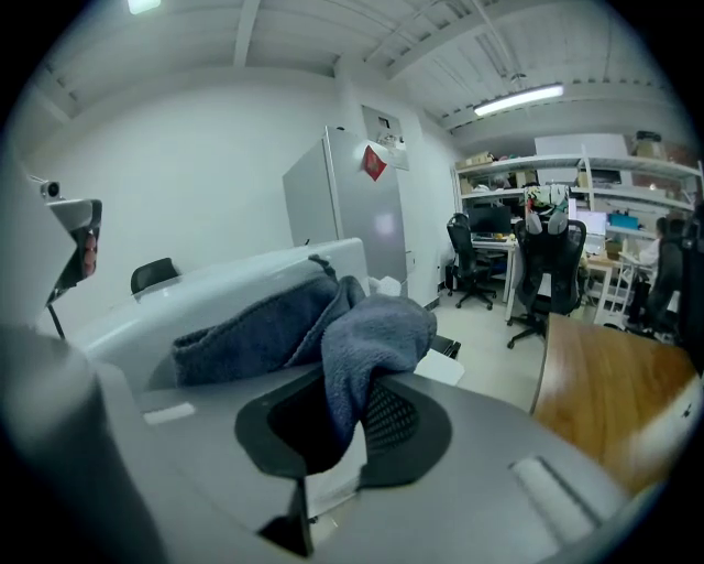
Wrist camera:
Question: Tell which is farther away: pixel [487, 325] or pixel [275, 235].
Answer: Pixel [487, 325]

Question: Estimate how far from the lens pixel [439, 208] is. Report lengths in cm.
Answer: 204 centimeters

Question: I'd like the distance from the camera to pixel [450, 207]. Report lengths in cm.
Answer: 223 centimeters

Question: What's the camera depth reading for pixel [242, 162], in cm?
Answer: 88 centimeters

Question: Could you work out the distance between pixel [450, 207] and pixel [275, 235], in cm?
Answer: 251 centimeters

